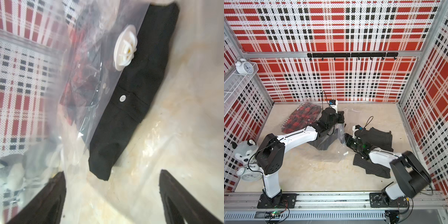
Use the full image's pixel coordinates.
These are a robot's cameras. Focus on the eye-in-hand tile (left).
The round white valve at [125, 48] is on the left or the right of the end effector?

right

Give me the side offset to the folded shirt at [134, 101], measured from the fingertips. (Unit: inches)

1.3 in right

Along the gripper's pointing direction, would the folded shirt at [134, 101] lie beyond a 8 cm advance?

yes

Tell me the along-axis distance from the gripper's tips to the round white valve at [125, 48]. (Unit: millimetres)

116 mm

